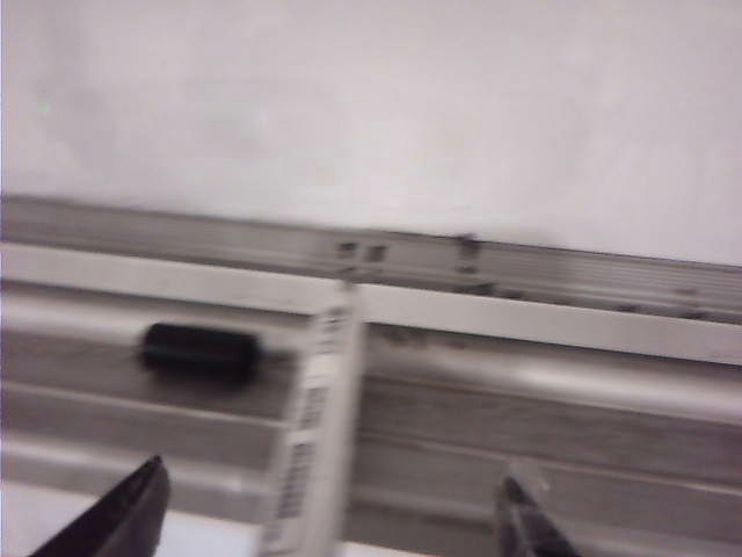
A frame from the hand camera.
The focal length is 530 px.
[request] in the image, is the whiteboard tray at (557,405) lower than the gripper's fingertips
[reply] No.
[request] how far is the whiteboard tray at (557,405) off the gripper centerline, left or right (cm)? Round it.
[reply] Best guess: 6 centimeters right.
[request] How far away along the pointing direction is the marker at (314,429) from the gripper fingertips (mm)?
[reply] Approx. 7 millimeters.
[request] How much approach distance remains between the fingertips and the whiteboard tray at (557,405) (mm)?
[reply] Close to 38 millimeters.
